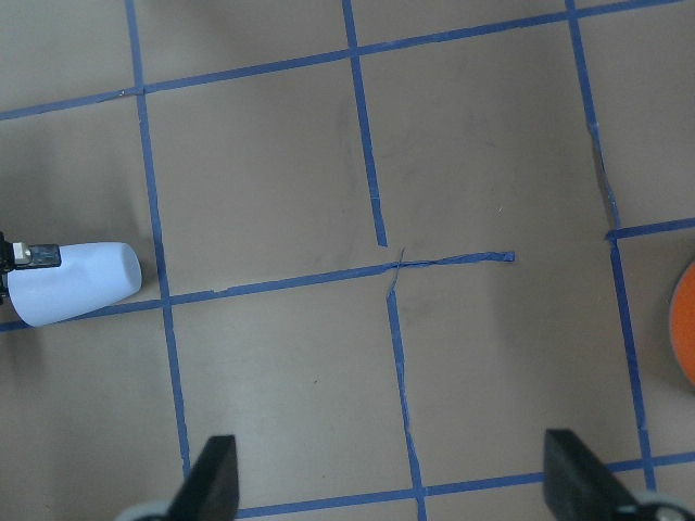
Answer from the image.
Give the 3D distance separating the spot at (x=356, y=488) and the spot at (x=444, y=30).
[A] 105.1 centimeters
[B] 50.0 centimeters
[B] 50.0 centimeters
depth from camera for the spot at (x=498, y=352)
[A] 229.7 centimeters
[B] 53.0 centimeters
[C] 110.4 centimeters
[B] 53.0 centimeters
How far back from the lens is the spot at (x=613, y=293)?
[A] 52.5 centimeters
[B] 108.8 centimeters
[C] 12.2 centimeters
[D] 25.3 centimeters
[A] 52.5 centimeters
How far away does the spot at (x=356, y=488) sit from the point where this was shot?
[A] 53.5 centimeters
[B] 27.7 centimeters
[A] 53.5 centimeters
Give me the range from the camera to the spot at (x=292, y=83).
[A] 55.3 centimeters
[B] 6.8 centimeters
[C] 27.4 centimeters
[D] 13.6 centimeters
[A] 55.3 centimeters
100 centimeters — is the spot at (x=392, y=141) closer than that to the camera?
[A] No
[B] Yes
[B] Yes
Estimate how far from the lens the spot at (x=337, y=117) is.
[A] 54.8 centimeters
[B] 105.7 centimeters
[A] 54.8 centimeters
